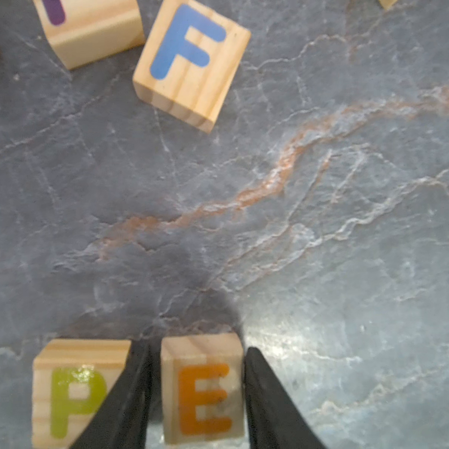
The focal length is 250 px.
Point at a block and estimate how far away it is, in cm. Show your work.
Location: (201, 360)
Endpoints: (161, 391), (241, 386)
Size in the image = √((241 − 161)² + (391 − 386)²) = 80 px
Actual size ≈ 2.7 cm
Depth = focal length × actual size / size in the image = 250 × 2.7 / 80 = 8.4 cm
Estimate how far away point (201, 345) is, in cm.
9.2
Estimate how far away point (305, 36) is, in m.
0.098
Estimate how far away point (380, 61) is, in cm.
10.1
